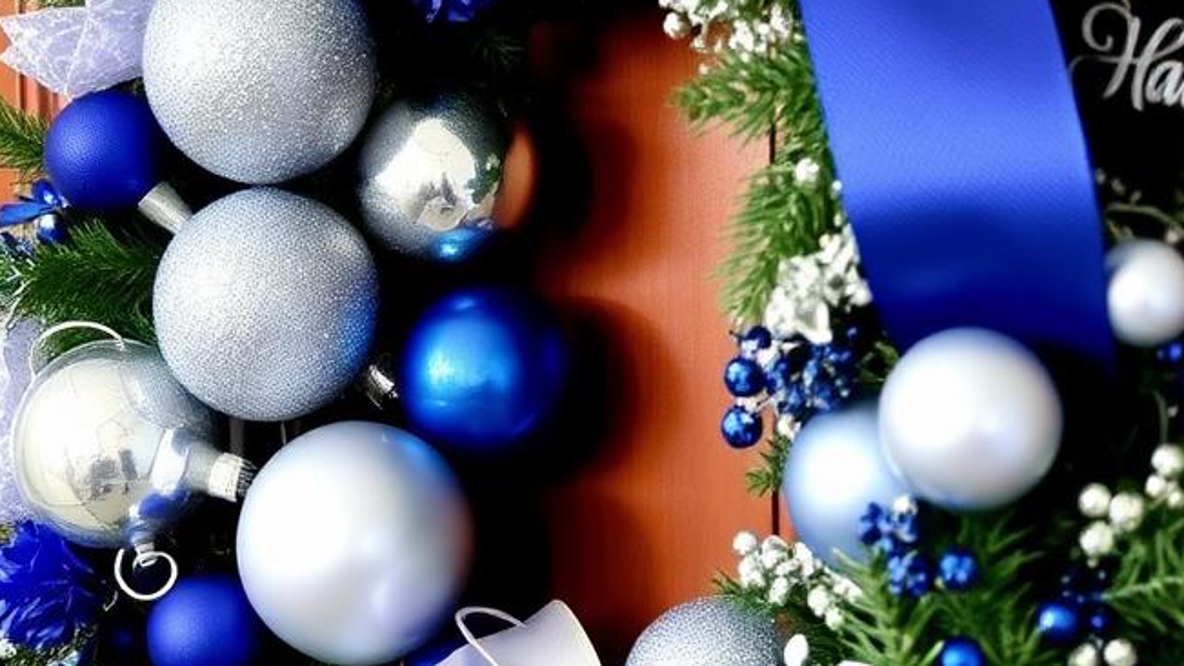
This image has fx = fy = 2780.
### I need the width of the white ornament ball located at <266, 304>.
approx. 2.7 in

